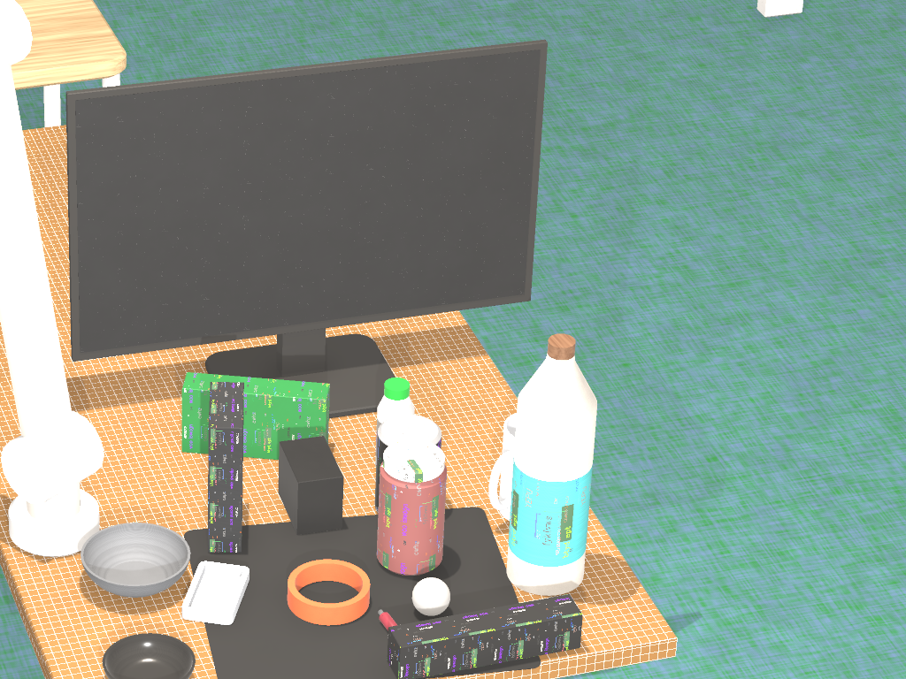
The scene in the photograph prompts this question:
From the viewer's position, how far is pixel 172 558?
3.657 m

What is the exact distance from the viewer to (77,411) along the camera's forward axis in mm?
3933

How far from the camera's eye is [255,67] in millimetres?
6090

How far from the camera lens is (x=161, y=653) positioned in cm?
351.3

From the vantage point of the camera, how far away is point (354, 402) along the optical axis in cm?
395.8

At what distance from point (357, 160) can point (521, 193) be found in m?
0.224

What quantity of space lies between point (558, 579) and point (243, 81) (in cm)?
68.4

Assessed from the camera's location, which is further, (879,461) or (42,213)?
(879,461)

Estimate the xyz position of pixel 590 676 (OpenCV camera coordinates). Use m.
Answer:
(0.193, 0.473, 4.538)

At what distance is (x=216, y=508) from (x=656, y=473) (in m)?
1.442

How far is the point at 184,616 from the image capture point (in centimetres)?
358.3

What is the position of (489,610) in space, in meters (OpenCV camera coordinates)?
(0.040, 0.297, 3.543)

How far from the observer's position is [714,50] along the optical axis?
6236mm

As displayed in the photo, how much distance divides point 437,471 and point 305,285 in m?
0.416

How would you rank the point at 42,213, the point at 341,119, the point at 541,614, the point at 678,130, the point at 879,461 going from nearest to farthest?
the point at 541,614, the point at 341,119, the point at 42,213, the point at 879,461, the point at 678,130

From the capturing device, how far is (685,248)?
5578 mm

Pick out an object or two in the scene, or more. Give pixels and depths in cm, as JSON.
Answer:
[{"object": "jar", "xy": [411, 507], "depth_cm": 361.7}]

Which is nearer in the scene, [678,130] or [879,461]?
[879,461]
